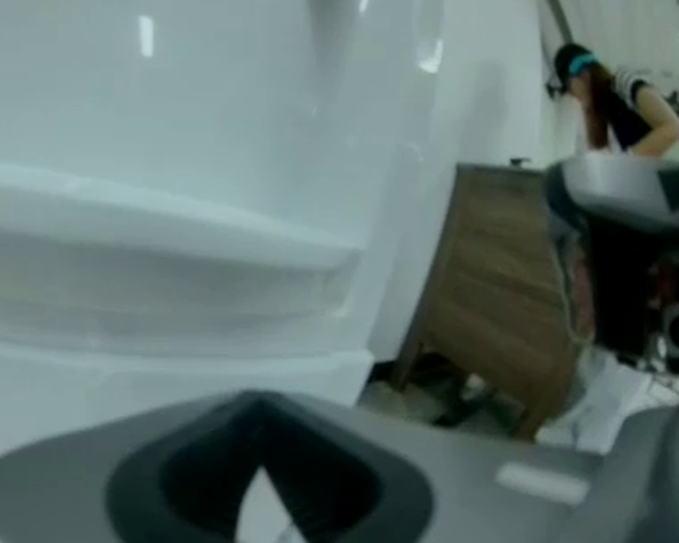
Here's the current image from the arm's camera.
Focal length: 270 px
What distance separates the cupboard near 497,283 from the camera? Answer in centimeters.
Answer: The depth is 73.8 centimeters.
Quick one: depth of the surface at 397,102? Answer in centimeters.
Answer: It's 13.4 centimeters away.
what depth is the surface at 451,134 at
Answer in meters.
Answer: 0.768 meters from the camera.
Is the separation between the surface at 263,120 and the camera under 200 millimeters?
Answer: Yes
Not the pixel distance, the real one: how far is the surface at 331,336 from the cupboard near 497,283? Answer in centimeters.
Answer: The distance is about 74.3 centimeters.
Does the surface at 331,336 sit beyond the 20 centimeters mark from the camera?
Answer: No
